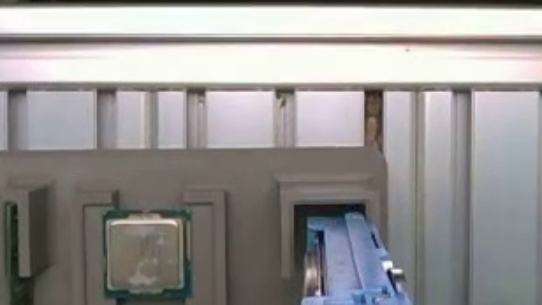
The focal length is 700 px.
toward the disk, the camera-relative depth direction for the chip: closer
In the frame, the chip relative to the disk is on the left.
